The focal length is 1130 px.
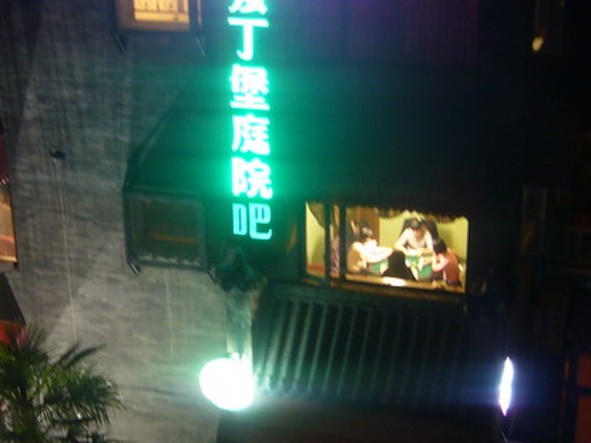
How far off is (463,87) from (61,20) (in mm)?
5618

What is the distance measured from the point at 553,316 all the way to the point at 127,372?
248 inches

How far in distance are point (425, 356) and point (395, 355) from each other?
0.40 metres

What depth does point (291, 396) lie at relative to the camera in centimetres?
1518

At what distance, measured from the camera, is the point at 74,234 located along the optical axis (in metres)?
16.7

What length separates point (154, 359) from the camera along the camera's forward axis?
1687cm

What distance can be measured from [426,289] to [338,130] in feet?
8.16

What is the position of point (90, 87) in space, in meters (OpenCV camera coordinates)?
(-2.89, -1.88, 15.95)

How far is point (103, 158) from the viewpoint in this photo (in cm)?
1621

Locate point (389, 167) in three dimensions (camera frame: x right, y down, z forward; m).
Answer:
(1.14, -0.65, 13.96)

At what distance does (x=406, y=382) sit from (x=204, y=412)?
3551 mm

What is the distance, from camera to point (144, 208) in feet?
51.4

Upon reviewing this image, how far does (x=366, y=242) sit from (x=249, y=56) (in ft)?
10.0

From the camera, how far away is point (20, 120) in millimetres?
16442

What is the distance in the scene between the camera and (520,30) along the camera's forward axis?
14.1 meters

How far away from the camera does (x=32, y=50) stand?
16060 millimetres

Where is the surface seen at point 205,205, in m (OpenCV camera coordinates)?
(-1.21, -0.21, 15.22)

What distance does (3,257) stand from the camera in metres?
17.3
